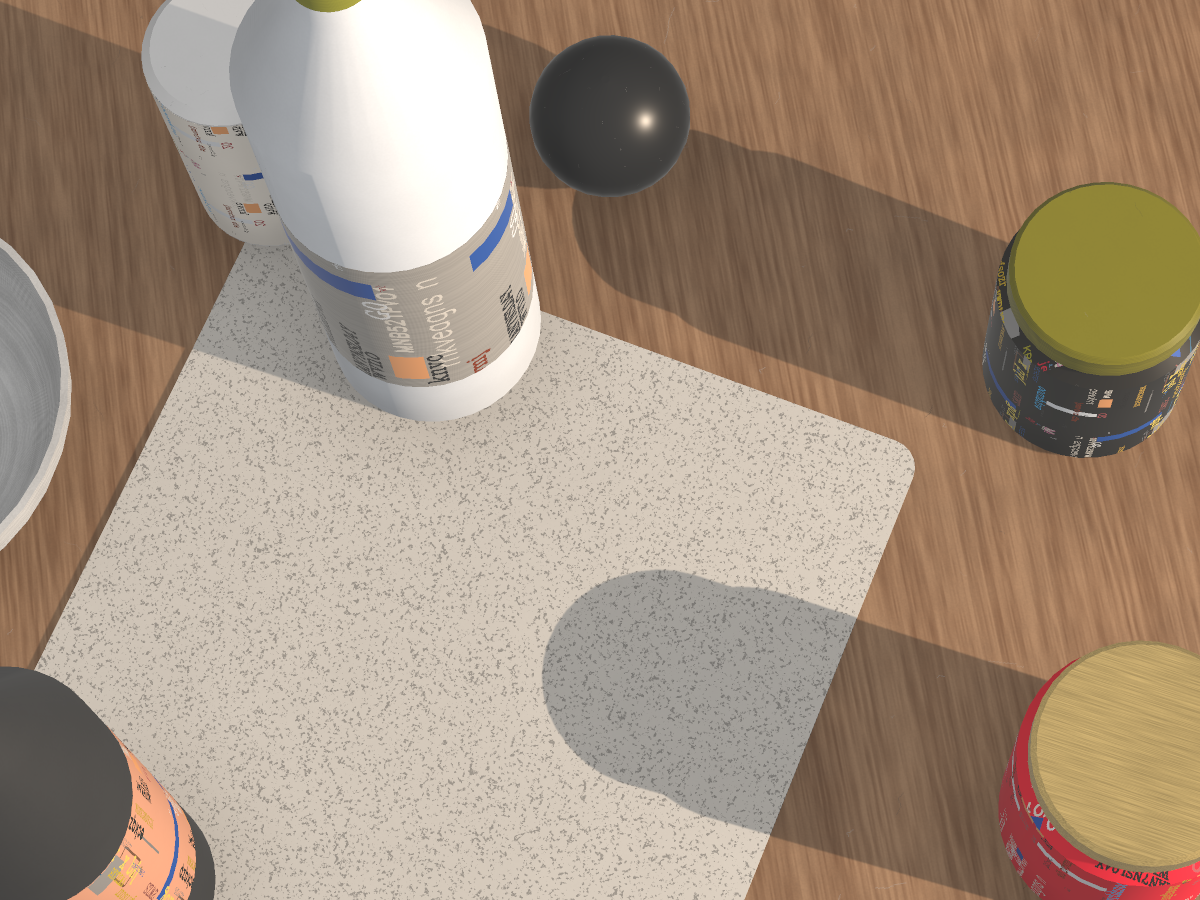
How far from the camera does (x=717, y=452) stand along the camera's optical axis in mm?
1134

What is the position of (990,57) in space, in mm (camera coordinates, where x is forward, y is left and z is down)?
(1188, -167, -168)

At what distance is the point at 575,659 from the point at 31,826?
0.284 meters

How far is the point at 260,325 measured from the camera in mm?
1164

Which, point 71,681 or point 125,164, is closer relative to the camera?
point 71,681

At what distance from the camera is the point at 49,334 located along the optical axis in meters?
1.118

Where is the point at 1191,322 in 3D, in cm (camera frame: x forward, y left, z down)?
(103.4, -22.0, -4.7)

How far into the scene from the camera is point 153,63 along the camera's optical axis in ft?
3.512

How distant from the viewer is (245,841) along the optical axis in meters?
1.091

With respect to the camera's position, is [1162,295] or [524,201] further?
[524,201]

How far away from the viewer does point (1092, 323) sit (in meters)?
1.036

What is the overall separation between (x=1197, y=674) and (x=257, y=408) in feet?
1.322

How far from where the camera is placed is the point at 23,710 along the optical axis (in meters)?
0.883

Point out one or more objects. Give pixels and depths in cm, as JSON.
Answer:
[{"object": "ball", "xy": [609, 116], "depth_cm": 111.9}]

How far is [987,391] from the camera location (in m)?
1.138

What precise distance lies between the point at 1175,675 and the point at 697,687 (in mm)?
203

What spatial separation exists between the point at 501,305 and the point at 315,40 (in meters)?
0.205

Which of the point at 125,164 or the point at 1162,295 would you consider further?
the point at 125,164
